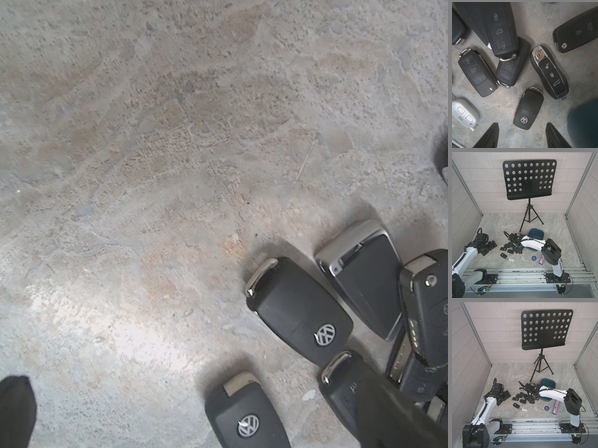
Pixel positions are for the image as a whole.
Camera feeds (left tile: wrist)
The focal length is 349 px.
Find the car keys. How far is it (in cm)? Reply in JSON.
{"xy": [299, 309], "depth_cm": 17.6}
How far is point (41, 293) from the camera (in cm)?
15.1
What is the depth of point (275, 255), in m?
0.184
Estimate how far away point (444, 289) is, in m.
0.186
